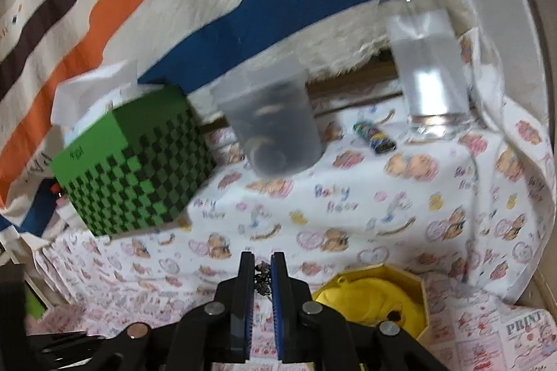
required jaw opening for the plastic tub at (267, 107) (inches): 3
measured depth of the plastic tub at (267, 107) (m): 0.21
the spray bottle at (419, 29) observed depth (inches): 6
